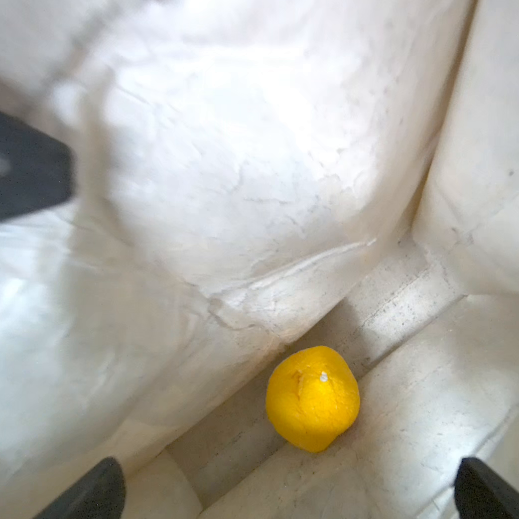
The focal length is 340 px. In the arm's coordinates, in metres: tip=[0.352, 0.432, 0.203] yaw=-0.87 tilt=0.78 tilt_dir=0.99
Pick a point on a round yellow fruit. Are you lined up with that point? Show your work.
Round yellow fruit: at (314, 388)
Spot straight below the gripper: (344, 424)
Gap right in the image ≈ -0.017 m
Gap up in the image ≈ 0.022 m
Image right, in the arm's axes = (cos(yaw), sin(yaw)) = (cos(-0.87), sin(-0.87)) = (0.645, -0.764)
Image up, in the arm's axes = (-sin(yaw), cos(yaw)) = (0.764, 0.645)
Move = gap right × image right + gap up × image up = -0.017 × (0.645, -0.764) + 0.022 × (0.764, 0.645) = (0.006, 0.027) m
Goal = tip + move = (0.352, 0.432) + (0.006, 0.027) = (0.358, 0.459) m
Length of the move = √(0.006² + 0.027²) = 0.028 m
Lined up (within 0.02 m)? 0.028 ≥ 0.02, so no
